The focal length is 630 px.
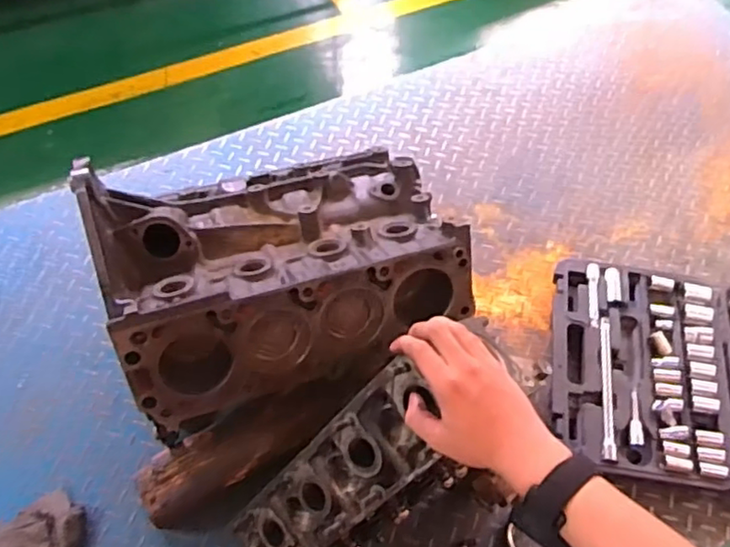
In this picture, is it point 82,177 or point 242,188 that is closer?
point 82,177

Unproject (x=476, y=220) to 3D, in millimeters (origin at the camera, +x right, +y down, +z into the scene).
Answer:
(216, -99, 1222)

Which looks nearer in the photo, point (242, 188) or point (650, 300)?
point (242, 188)

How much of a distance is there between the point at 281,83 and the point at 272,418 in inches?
75.00

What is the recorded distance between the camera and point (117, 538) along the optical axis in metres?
0.861

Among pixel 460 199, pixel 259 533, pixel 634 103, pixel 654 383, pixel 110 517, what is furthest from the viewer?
pixel 634 103

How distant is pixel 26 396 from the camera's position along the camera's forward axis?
985mm

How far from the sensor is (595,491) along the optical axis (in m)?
0.463

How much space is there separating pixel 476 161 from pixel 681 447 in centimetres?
67.7

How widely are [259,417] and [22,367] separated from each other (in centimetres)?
42.9

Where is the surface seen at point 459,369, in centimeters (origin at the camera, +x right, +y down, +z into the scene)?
(7.9, 8.1, 51.9)

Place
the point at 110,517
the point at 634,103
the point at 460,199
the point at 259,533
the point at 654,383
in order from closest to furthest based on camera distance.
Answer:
the point at 259,533 < the point at 110,517 < the point at 654,383 < the point at 460,199 < the point at 634,103

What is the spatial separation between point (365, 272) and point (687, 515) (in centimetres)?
64.1

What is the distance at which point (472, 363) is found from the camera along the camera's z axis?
523 millimetres

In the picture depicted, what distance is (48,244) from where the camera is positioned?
1.171 metres

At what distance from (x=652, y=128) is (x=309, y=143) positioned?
741 mm

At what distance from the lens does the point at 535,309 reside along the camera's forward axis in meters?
1.117

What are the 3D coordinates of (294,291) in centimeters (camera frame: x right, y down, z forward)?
(-7.9, 2.2, 70.6)

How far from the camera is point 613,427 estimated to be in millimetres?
956

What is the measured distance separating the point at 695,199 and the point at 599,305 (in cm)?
39.7

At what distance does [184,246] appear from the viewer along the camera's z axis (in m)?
0.784

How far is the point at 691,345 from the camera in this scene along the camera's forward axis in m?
1.041

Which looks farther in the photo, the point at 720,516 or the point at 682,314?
the point at 682,314
